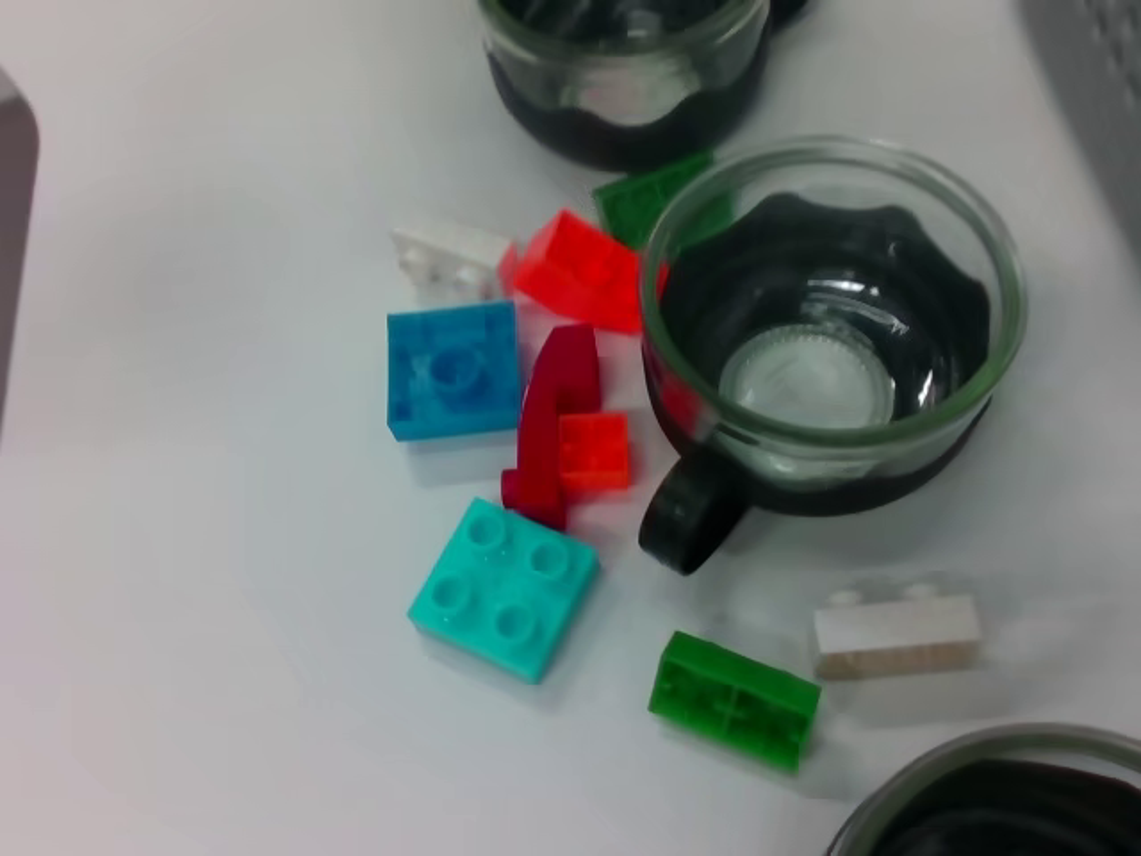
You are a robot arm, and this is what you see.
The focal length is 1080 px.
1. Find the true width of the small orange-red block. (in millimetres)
15 millimeters
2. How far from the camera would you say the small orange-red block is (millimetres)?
245 millimeters
